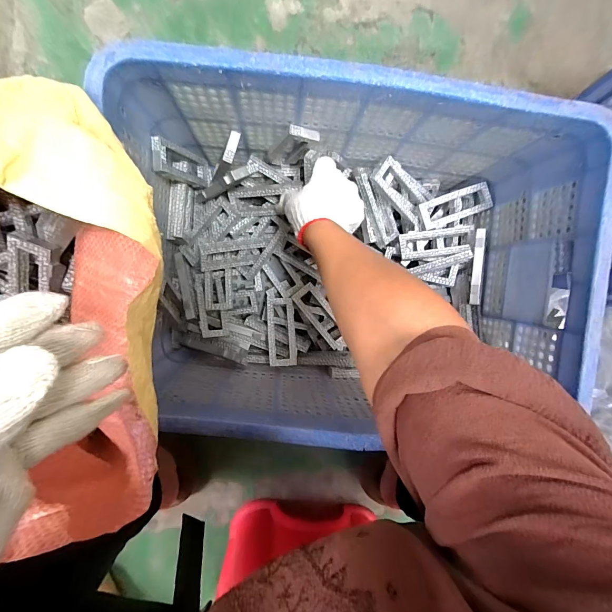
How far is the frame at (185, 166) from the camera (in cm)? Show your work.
Edges: (151, 151), (211, 180)
Real span: about 9.3 cm
Span in the image = sqrt((211 - 151)^2 + (180 - 151)^2) = 67 px
Focal length: about 340 px
Depth = focal length * real span / span in the image = 340 * 9.3 / 67 = 47.2 cm
